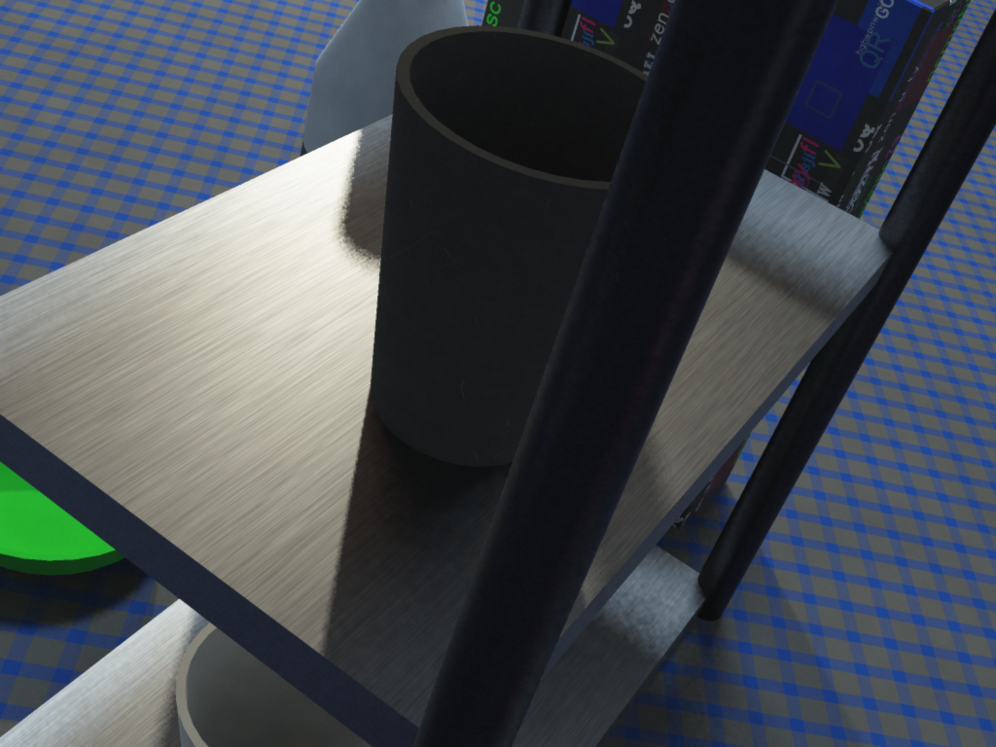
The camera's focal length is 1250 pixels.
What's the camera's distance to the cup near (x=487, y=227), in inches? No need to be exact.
11 inches.
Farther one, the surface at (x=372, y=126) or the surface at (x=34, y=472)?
Looks like the surface at (x=372, y=126).
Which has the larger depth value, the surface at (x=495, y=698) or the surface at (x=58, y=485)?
That would be the surface at (x=58, y=485).
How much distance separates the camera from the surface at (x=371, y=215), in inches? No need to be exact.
Looks like 16 inches.
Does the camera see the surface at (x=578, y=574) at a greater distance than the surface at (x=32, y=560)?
nope
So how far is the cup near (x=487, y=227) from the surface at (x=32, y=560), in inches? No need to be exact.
Around 12 inches, point to point.
